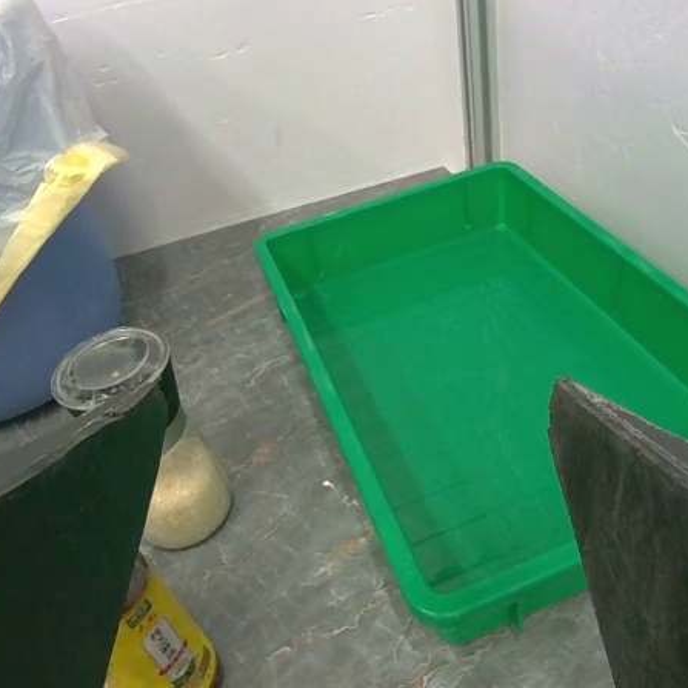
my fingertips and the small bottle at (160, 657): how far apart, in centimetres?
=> 21.4
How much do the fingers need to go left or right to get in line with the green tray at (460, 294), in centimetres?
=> 8.7 to the right
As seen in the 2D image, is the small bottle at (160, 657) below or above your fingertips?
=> below
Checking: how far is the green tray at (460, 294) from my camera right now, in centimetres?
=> 56.0
